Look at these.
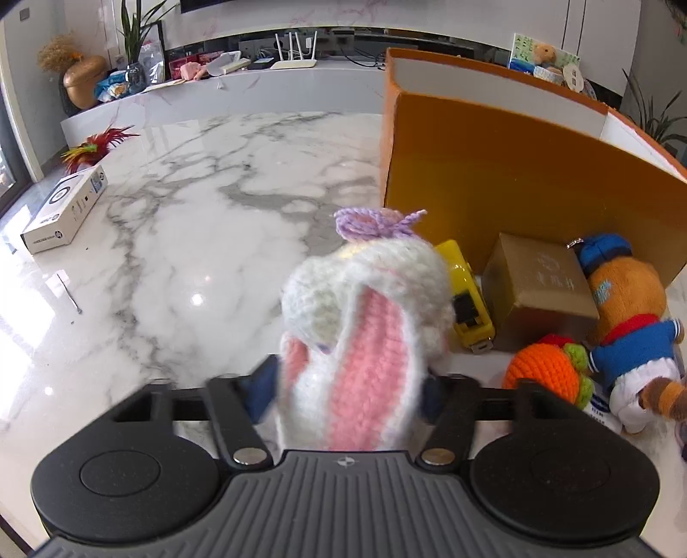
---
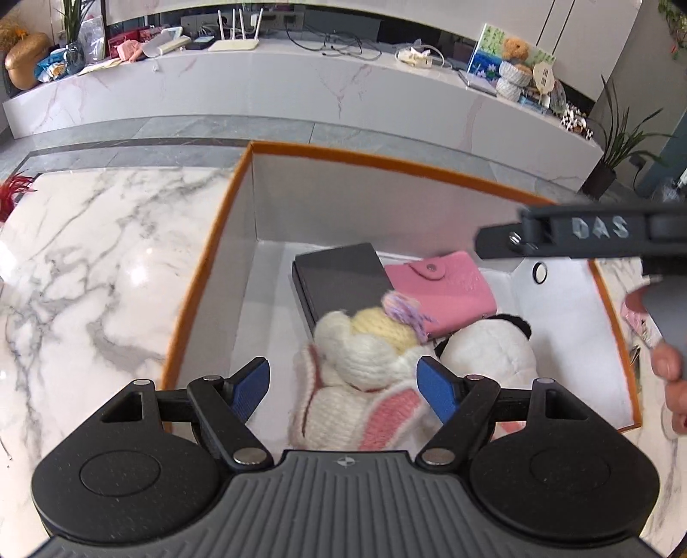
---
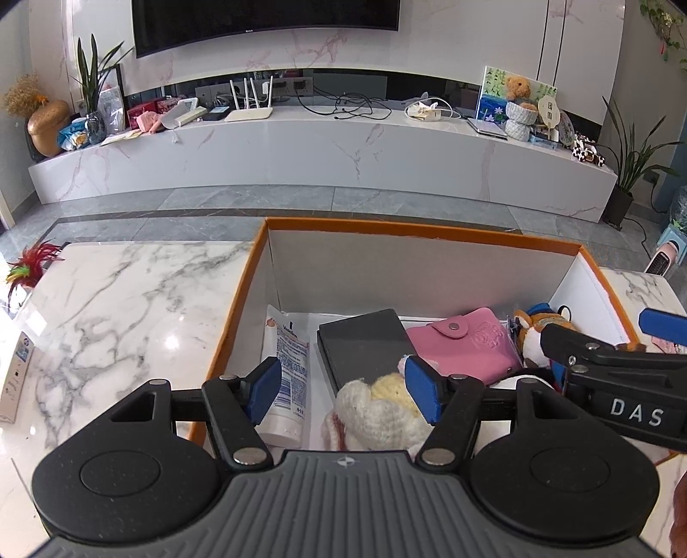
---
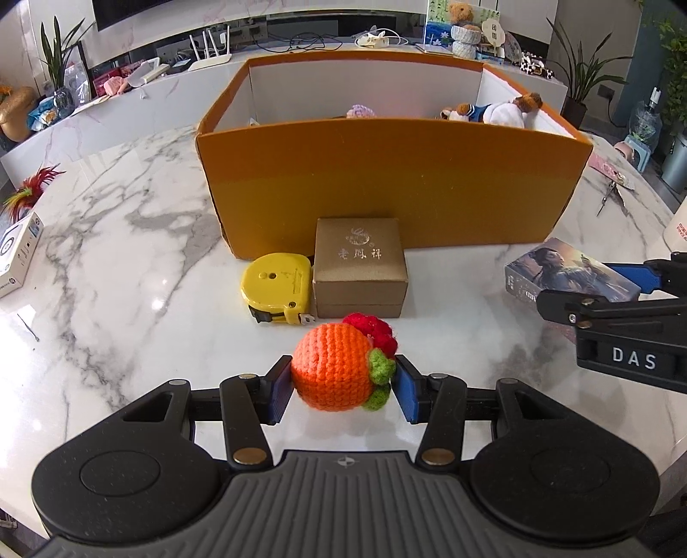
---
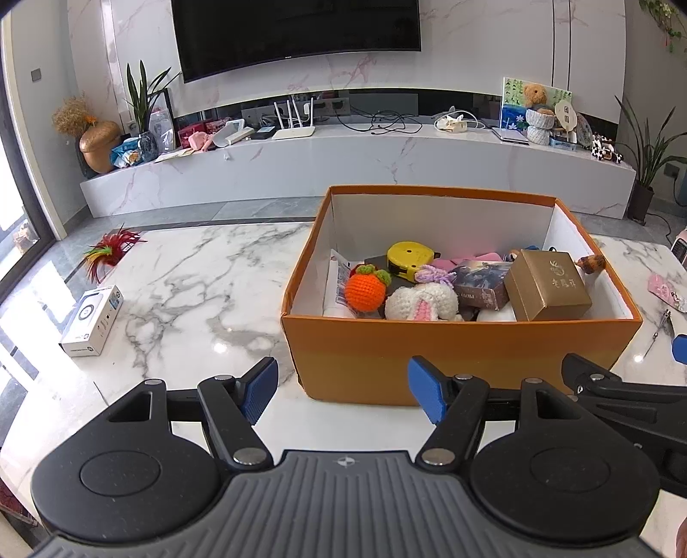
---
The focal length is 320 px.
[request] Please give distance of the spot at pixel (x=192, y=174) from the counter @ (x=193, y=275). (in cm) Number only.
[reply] 132.9
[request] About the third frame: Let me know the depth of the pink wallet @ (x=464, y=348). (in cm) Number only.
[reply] 27.0
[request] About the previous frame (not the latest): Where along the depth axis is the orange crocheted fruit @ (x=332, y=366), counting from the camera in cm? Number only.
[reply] 12.2
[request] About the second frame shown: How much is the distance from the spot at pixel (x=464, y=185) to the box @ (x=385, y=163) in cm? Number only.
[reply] 7.0
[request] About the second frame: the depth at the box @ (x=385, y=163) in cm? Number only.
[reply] 23.1
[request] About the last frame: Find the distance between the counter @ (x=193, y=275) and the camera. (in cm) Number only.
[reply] 45.6
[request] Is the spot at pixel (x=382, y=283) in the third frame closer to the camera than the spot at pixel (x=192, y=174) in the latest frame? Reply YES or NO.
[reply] YES
